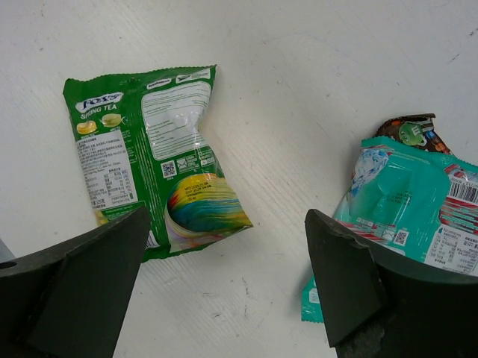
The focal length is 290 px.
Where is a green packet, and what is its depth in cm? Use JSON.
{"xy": [145, 154], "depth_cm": 23.0}
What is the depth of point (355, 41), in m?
0.27
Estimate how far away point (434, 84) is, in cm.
27.5
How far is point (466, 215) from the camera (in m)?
0.24
